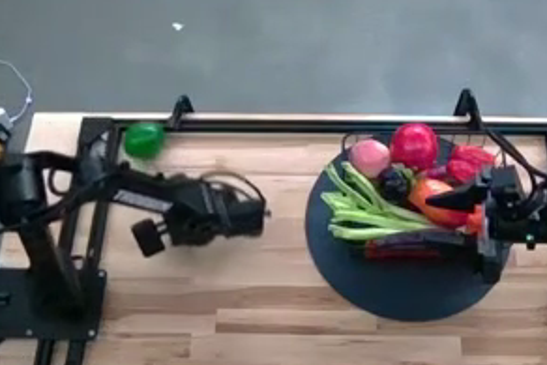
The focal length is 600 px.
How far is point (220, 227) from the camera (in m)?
0.91
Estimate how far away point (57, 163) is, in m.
0.75
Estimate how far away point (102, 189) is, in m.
0.74
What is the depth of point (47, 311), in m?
0.92
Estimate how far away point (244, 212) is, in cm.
96.0
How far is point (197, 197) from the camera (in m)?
0.87
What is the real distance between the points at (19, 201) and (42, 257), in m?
0.16
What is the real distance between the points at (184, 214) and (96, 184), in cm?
16.2
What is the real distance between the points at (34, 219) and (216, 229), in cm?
27.1
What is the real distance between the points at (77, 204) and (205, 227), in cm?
20.2
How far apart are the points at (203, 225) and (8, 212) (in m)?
0.27
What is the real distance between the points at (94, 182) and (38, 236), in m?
0.13
